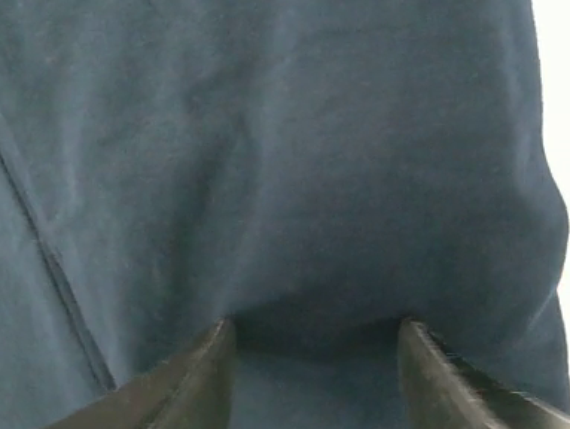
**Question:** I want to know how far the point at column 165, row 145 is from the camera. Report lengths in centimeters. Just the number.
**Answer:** 14.1

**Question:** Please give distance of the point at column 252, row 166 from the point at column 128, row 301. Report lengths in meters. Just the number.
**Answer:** 0.051

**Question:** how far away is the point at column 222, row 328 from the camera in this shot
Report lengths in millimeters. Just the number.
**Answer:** 136

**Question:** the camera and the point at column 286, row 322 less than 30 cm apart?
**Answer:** yes

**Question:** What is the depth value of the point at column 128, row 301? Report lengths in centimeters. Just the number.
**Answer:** 15.4

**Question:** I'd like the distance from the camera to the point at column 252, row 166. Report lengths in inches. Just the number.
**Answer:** 5.3

